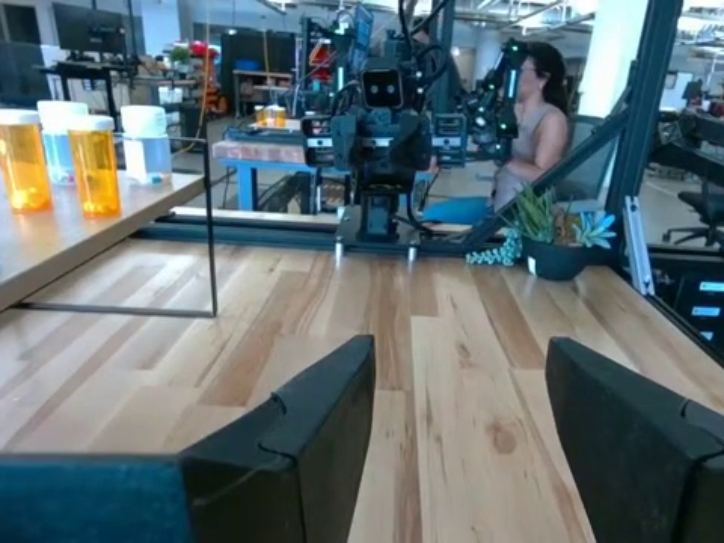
The white cap seen at [5, 118] sits 29.6 cm from the camera.
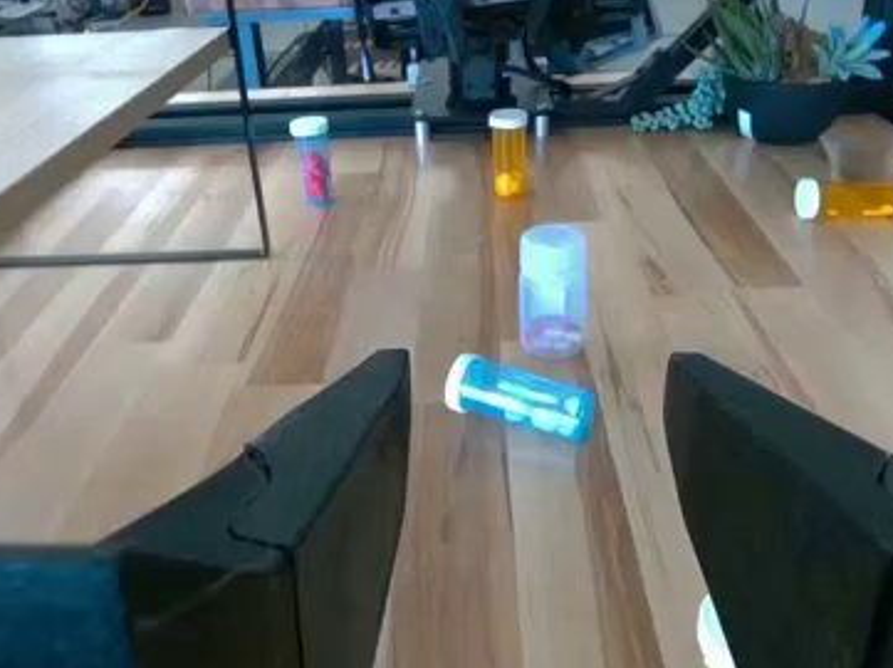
The light blue bottle seen at [493, 392] sits 35.6 cm from the camera.
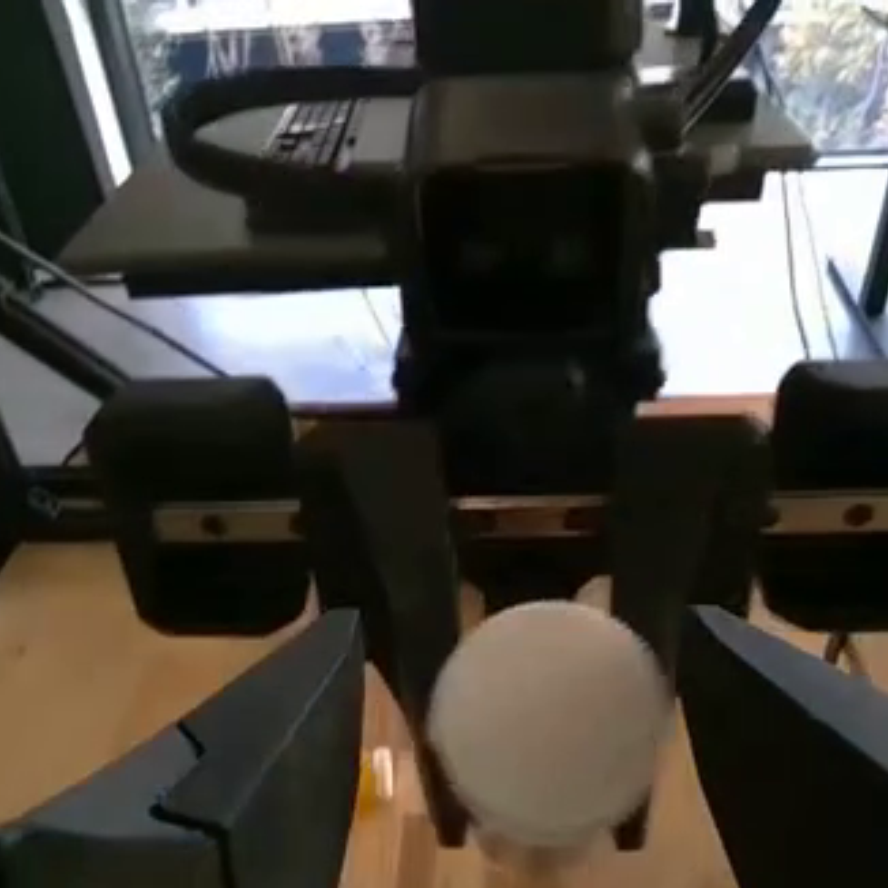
The white cap seen at [548, 720] sits 9.6 cm from the camera.
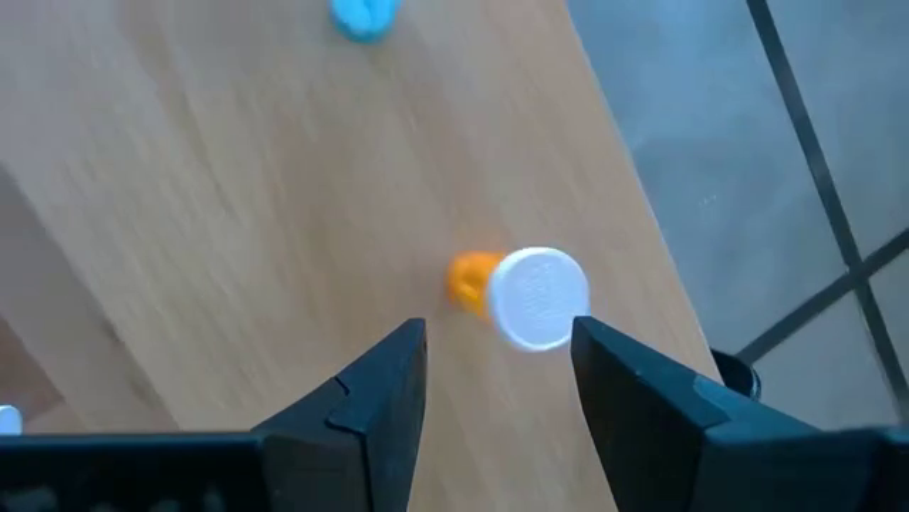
The white cap seen at [537, 292] sits 11.5 cm from the camera.
